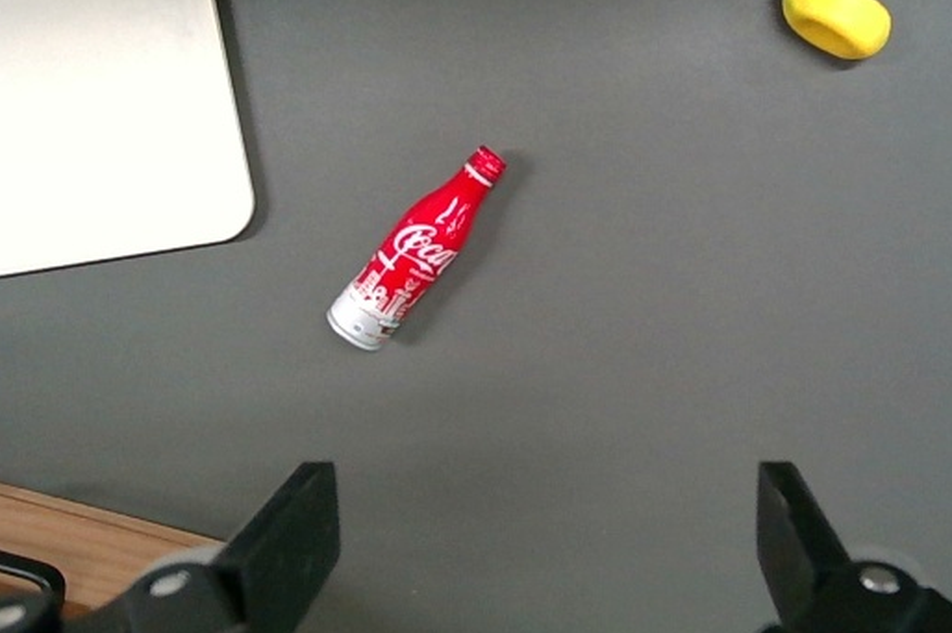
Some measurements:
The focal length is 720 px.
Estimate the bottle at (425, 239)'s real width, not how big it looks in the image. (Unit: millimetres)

The bottle at (425, 239) measures 50 millimetres across.

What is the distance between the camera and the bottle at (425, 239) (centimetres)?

The camera is separated from the bottle at (425, 239) by 55.0 centimetres.

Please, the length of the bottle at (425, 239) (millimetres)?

The estimated length of the bottle at (425, 239) is 185 millimetres.

